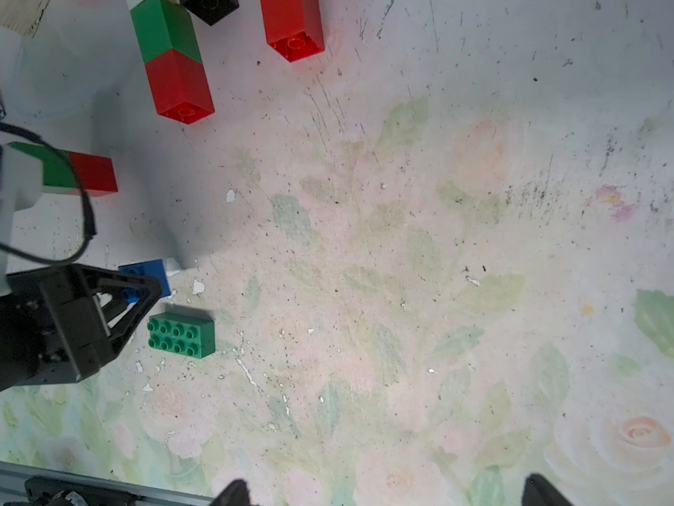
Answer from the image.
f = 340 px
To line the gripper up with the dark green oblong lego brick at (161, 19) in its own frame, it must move 14.8cm up.
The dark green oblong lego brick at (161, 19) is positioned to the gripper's left.
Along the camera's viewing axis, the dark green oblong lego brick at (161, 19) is 27.5cm out.
